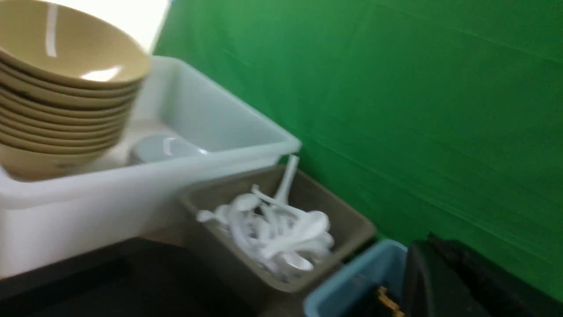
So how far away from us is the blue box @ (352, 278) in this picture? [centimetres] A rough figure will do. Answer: 56
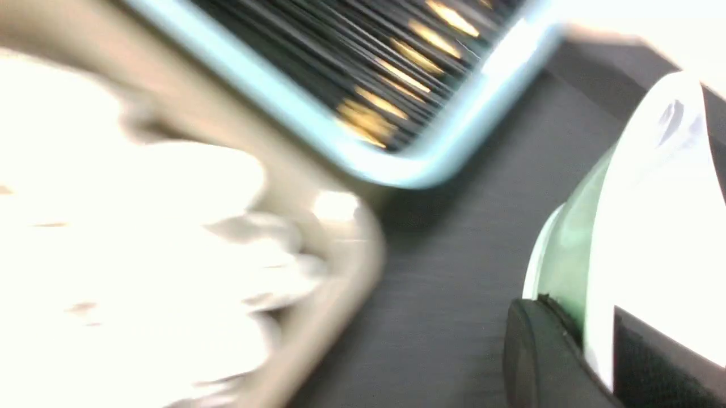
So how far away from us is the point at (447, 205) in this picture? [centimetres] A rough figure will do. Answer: 35
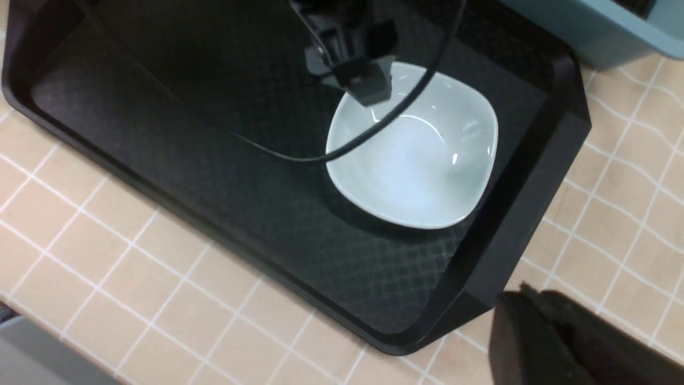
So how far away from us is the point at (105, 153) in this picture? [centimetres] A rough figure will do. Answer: 38
